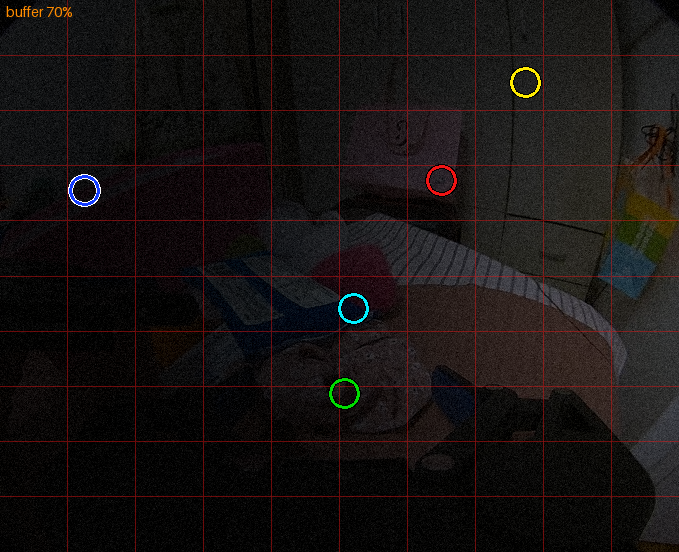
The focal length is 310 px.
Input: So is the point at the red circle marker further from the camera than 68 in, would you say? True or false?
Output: false
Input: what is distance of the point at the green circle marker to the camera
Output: 4.7 in
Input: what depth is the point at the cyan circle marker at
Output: 7.3 in
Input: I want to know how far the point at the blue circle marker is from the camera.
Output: 11.5 in
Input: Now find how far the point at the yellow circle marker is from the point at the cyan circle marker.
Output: 34.7 in
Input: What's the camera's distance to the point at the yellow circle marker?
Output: 23.8 in
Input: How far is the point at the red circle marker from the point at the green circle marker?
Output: 29.1 in
